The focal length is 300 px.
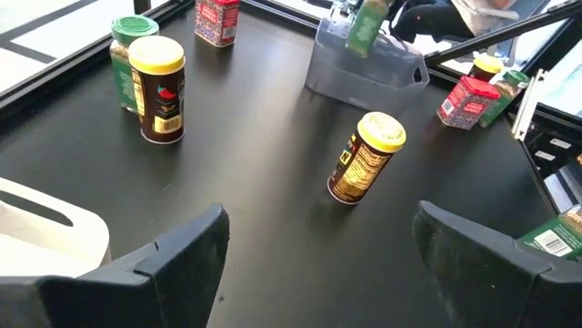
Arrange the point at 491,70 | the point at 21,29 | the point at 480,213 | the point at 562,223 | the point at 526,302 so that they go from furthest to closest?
the point at 21,29 > the point at 491,70 > the point at 480,213 > the point at 562,223 > the point at 526,302

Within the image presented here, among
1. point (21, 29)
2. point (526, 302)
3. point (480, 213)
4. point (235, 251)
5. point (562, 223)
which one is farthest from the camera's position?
point (21, 29)

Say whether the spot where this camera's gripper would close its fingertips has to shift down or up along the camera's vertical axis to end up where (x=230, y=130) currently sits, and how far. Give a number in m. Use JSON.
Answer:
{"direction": "up", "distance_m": 0.080}

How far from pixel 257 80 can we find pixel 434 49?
477 millimetres

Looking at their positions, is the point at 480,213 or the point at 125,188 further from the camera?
the point at 480,213

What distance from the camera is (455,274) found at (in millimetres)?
83

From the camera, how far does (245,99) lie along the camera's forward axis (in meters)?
0.53

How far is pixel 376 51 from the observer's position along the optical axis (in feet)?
2.04

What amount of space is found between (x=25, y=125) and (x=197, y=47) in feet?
1.15

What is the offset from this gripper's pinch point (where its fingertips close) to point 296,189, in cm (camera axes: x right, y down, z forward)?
(-0.5, 0.9, 30.2)

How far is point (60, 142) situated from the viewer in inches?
14.48

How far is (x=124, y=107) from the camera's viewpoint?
43.8cm

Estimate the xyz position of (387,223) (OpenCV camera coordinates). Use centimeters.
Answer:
(13.1, 7.5, 40.9)

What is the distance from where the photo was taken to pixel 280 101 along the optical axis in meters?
0.55

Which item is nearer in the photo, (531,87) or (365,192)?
(365,192)

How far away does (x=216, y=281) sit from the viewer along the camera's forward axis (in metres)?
0.09

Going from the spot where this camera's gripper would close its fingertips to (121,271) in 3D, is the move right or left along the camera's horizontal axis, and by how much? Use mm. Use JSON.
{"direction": "left", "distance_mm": 46}

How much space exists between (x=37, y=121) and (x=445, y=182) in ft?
2.02

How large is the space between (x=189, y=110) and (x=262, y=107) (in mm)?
124

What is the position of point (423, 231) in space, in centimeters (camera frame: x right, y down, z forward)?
(4.4, 2.1, 9.9)

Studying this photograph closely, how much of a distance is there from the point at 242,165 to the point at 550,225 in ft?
1.41

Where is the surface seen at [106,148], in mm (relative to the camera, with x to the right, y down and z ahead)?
(-243, -28, 381)

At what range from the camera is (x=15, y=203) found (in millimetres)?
299

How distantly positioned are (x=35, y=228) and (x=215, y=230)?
0.869 feet

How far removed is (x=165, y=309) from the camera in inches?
2.50

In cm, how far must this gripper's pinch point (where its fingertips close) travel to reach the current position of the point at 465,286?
4.9

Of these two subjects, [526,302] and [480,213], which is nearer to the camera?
[526,302]
